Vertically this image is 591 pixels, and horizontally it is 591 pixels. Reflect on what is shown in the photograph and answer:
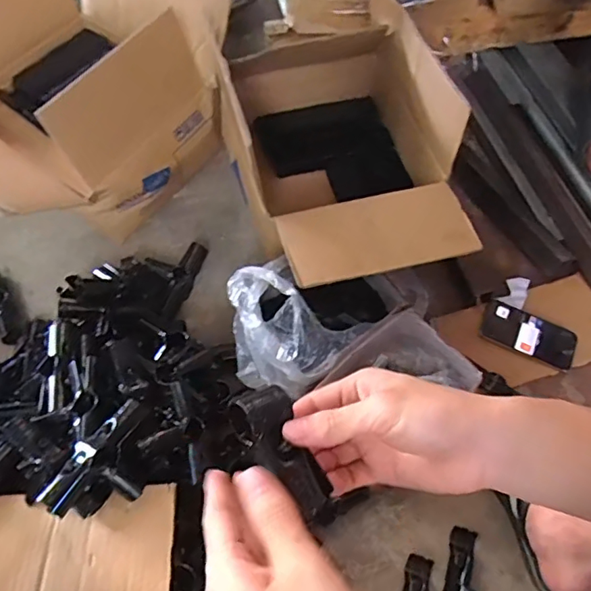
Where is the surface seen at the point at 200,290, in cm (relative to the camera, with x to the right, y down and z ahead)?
(-15.3, -0.8, 85.7)

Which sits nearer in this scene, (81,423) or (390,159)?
(81,423)

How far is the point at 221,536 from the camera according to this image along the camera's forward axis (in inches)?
11.02

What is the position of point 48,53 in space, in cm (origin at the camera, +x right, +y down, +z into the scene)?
(-44.8, -44.0, 98.6)

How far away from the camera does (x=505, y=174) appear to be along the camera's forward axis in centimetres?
95.5

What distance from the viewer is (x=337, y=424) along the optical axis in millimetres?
316

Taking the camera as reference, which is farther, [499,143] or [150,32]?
[499,143]

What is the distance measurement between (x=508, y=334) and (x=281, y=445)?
0.587 meters

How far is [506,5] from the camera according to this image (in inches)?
37.40

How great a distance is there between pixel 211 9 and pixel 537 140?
2.050ft

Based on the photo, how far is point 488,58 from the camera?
3.425 feet

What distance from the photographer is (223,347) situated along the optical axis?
76.5 centimetres

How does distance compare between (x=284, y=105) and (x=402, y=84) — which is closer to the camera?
(x=402, y=84)

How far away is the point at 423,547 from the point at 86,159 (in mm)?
711

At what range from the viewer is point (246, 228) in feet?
3.009

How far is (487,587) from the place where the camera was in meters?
0.644

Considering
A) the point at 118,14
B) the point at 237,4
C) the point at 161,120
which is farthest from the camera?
the point at 237,4

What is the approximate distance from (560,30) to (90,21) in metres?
0.890

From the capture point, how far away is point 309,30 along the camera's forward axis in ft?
3.004

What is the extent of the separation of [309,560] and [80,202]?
695mm

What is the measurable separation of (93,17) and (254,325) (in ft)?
2.273

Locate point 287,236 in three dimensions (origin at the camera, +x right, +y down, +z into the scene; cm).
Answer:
(-1.1, -8.3, 73.7)

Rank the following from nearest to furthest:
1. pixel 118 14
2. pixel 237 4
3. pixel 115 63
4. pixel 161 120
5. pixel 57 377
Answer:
1. pixel 57 377
2. pixel 115 63
3. pixel 161 120
4. pixel 118 14
5. pixel 237 4
